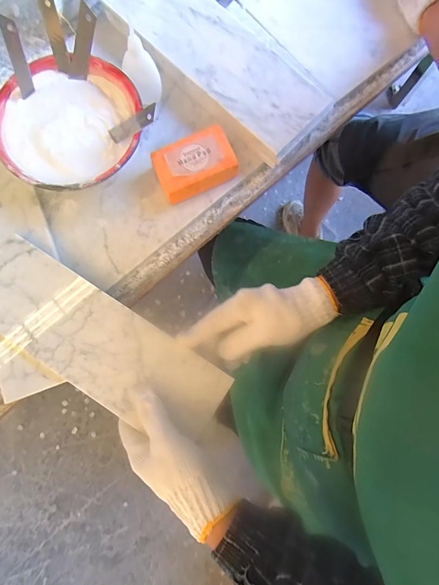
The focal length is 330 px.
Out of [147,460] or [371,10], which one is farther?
[371,10]

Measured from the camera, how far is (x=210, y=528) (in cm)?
27.1

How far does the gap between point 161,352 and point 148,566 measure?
1.095 m

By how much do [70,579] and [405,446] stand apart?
127.9cm

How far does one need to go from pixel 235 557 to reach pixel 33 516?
1111 millimetres

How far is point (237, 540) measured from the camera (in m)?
0.267

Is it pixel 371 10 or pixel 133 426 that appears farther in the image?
pixel 371 10

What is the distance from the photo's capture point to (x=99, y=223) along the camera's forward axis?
39.8 cm

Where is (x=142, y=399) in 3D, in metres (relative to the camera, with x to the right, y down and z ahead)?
(-0.080, 0.113, 0.330)

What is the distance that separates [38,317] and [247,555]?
30.9 centimetres

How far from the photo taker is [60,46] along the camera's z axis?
37.2 centimetres

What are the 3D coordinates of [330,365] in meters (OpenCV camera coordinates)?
(0.116, 0.078, 0.342)

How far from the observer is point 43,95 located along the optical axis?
1.233ft

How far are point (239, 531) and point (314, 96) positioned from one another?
1.566 feet

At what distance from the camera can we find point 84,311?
0.357 metres

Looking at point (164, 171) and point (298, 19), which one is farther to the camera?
point (298, 19)

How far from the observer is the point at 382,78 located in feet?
1.566

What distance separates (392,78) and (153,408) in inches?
21.38

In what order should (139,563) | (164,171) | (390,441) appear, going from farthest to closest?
(139,563), (164,171), (390,441)

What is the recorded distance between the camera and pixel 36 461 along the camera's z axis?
1043mm

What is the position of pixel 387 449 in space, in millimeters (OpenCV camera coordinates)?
(105, 99, 203)

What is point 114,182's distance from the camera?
409 millimetres

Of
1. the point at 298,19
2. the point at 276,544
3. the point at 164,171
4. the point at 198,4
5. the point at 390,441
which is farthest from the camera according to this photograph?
the point at 298,19
